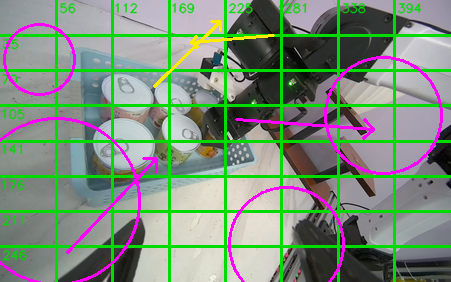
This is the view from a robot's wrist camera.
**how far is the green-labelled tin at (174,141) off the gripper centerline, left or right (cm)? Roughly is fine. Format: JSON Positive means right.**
{"right_cm": -8}

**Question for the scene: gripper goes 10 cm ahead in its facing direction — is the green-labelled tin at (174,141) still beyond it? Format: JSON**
{"value": true}

